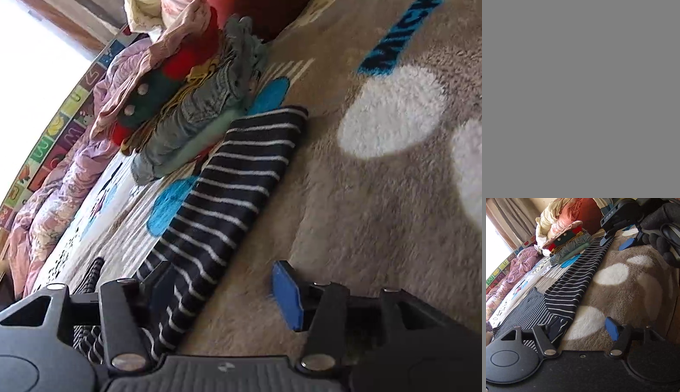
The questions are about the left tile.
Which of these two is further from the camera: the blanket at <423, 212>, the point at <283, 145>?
point at <283, 145>

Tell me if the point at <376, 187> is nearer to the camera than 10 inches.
Yep

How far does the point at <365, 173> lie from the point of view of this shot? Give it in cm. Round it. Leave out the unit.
15

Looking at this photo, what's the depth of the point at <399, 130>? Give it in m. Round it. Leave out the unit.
0.15

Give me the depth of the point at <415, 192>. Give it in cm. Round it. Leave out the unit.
12

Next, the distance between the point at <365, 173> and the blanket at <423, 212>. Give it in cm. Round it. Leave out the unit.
4

